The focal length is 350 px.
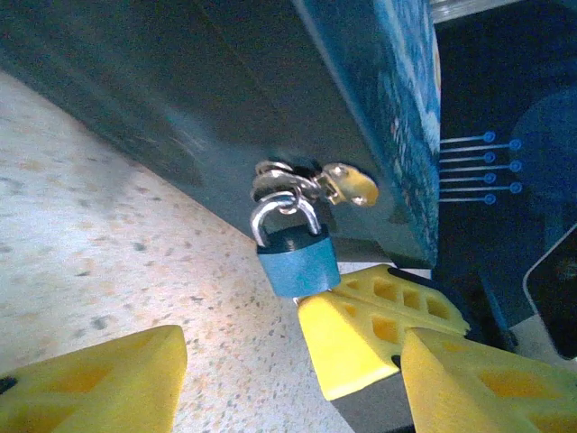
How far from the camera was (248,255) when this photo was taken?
169mm

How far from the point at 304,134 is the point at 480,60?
69.8 centimetres

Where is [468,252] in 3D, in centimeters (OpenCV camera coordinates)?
(32.2, 6.5, 62.4)

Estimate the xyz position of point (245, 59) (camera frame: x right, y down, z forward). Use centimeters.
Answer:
(-0.8, -2.8, 6.3)

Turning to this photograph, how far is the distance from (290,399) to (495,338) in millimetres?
114

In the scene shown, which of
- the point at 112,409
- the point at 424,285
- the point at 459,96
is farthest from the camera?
the point at 459,96

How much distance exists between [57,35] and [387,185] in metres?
0.080

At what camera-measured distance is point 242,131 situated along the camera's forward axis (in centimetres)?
8.5

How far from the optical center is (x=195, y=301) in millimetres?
139

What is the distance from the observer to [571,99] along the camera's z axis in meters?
0.558

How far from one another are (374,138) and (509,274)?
635 mm

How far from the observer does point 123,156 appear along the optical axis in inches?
4.46

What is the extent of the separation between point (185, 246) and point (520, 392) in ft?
0.363

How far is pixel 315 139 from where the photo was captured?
81 millimetres

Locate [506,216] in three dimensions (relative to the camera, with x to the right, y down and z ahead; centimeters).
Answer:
(37.3, 0.0, 59.7)

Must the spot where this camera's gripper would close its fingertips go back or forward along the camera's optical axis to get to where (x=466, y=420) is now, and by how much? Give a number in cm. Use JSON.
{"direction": "back", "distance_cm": 3.2}

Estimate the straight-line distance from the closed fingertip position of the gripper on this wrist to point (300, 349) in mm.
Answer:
127

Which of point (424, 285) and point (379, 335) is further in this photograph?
point (424, 285)

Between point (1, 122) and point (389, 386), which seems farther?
point (389, 386)

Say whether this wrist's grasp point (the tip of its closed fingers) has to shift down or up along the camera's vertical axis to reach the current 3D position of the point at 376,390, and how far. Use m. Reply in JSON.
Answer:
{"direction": "down", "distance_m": 0.027}

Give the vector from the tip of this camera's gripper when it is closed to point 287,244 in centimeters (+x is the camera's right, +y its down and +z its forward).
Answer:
(-0.2, -2.5, 2.1)

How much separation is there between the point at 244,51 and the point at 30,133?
0.219 ft

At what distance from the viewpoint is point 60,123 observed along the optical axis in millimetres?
97

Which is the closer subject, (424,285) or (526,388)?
(526,388)

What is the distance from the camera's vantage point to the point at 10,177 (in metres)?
0.087

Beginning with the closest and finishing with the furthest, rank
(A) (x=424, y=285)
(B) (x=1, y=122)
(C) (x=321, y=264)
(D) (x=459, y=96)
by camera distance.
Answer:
(B) (x=1, y=122)
(C) (x=321, y=264)
(A) (x=424, y=285)
(D) (x=459, y=96)

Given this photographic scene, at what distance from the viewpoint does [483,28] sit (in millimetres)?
628
